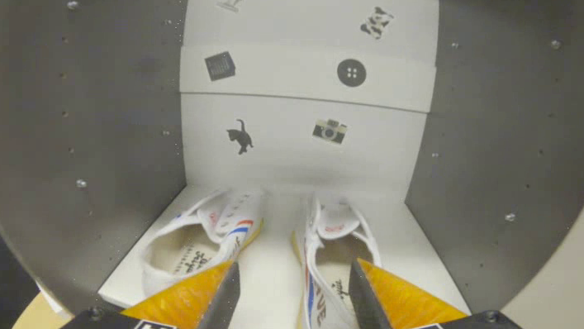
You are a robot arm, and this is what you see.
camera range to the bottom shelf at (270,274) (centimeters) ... 24.7
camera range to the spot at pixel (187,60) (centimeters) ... 32.8
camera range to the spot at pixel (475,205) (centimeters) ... 21.5
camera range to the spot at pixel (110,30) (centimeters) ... 16.8
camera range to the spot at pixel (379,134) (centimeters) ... 35.4
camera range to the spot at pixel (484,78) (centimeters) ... 20.6
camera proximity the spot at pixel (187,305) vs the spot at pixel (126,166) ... spot at pixel (187,305)
